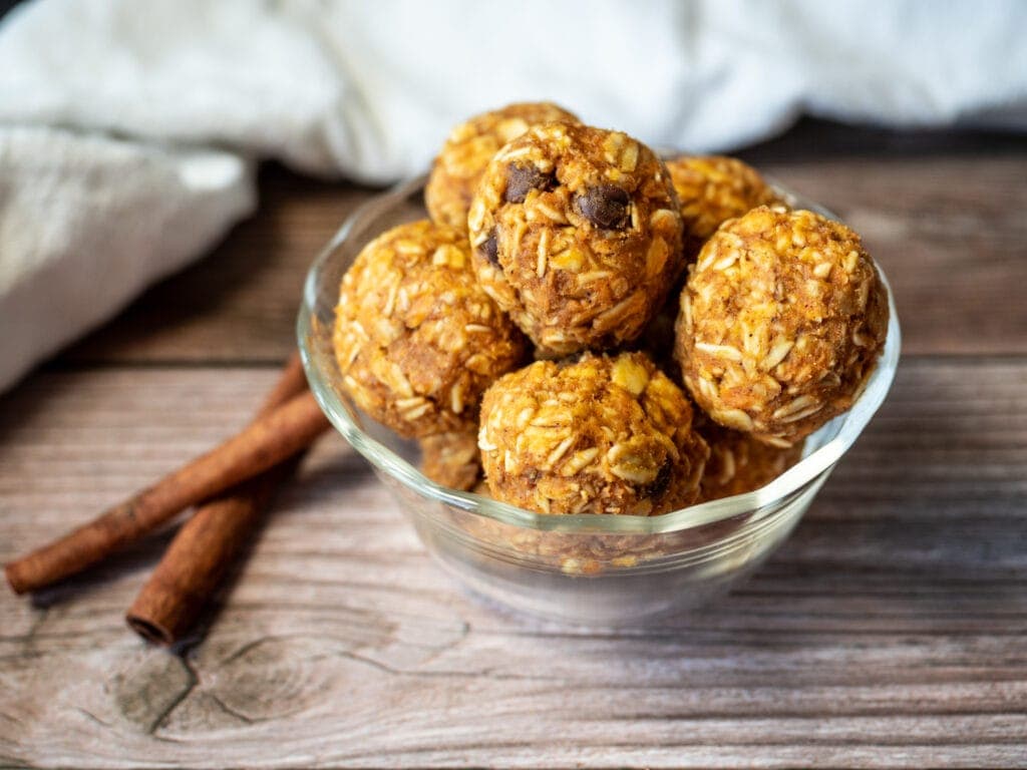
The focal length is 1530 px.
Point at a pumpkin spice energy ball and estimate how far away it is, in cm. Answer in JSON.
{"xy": [779, 324], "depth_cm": 26.3}
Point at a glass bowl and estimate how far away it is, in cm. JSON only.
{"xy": [568, 542], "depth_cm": 27.0}
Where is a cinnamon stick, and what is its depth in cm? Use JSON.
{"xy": [210, 540], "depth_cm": 32.9}
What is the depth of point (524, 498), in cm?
26.7
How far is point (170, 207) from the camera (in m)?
0.403
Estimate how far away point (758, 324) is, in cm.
26.4
